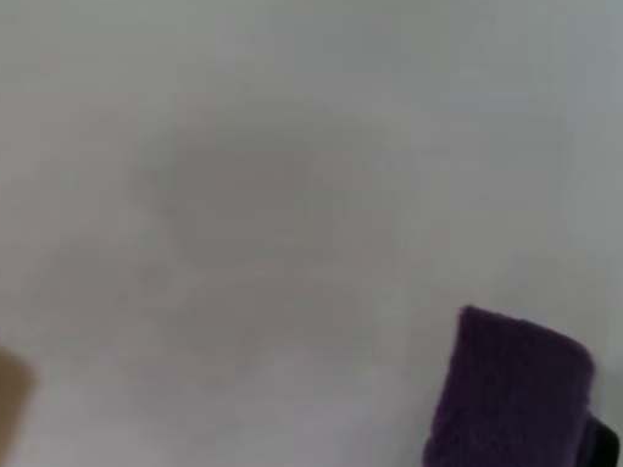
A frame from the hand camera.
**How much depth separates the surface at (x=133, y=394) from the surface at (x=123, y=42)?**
With the surface at (x=133, y=394) set to zero depth, the surface at (x=123, y=42) sits at 7.0 cm.

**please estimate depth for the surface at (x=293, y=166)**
Along the camera's viewing axis, the surface at (x=293, y=166) is 28.2 cm out.

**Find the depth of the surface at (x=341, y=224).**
The camera sees the surface at (x=341, y=224) at a depth of 26.9 cm.

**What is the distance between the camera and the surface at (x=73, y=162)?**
The depth of the surface at (x=73, y=162) is 29.3 cm.

